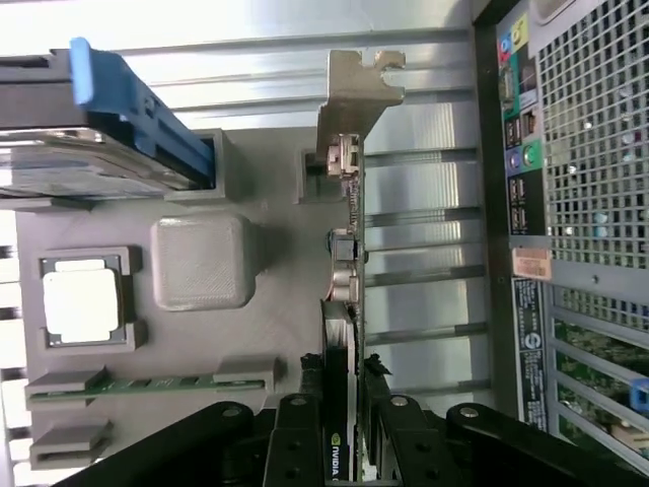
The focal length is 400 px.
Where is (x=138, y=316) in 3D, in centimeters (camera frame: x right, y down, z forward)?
(-11.9, 4.4, 25.5)

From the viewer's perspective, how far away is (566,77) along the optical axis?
0.191 metres

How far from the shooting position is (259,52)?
0.261m

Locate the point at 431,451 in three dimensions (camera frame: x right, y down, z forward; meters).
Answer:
(0.022, 0.042, 0.082)

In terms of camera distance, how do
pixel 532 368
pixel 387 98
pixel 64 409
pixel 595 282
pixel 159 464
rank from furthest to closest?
pixel 532 368, pixel 64 409, pixel 595 282, pixel 387 98, pixel 159 464

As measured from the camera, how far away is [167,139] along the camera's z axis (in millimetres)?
151

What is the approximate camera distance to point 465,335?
27.3 cm

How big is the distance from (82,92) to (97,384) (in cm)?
20.8

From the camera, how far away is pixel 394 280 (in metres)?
0.270

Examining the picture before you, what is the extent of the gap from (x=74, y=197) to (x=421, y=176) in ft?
0.701

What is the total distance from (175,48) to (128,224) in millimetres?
119

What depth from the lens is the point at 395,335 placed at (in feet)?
0.890

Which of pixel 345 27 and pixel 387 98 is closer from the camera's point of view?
pixel 387 98

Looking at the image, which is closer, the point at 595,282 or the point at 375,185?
the point at 595,282

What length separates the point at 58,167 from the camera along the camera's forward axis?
140mm

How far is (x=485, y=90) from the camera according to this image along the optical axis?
24.9 centimetres

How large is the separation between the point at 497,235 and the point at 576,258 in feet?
0.206

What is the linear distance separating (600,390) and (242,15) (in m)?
0.306

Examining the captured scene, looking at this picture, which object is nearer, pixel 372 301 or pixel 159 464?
pixel 159 464

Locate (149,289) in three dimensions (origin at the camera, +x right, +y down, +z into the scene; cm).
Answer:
(-11.2, 2.7, 25.5)

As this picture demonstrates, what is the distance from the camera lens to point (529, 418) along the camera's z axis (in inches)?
10.22

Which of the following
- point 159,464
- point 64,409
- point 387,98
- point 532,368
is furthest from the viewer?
point 532,368

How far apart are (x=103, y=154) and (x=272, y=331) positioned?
162 mm
